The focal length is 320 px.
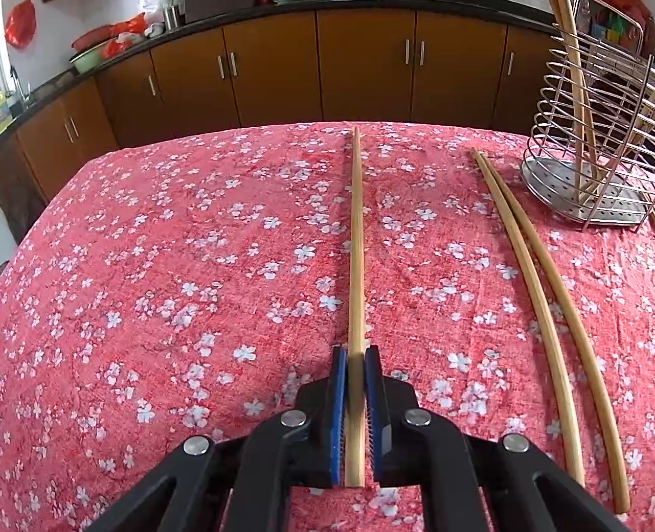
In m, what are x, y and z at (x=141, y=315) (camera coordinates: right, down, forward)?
(-0.105, 0.026, 0.153)

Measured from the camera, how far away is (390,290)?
152 millimetres

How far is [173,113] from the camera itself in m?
1.254

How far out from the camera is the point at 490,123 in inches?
46.09

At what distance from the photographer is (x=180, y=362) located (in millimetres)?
134

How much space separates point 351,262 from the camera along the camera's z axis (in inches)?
6.42

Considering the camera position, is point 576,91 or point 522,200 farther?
point 522,200

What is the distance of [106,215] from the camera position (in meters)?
0.227

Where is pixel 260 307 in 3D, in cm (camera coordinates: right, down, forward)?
(-3.3, 2.0, 15.1)

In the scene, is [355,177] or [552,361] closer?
[552,361]

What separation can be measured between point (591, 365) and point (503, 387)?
0.167 ft

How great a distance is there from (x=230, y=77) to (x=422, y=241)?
1328mm

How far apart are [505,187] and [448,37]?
1152mm

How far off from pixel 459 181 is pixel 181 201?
0.209 metres

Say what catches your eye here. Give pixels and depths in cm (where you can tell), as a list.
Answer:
- chopstick (356, 252): 16.6 cm
- wire utensil holder (608, 145)
- floral tablecloth (153, 278): 17.1 cm

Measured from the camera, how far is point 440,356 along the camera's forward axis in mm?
125

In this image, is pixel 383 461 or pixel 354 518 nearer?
pixel 383 461

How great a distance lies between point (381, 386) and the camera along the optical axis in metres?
0.092
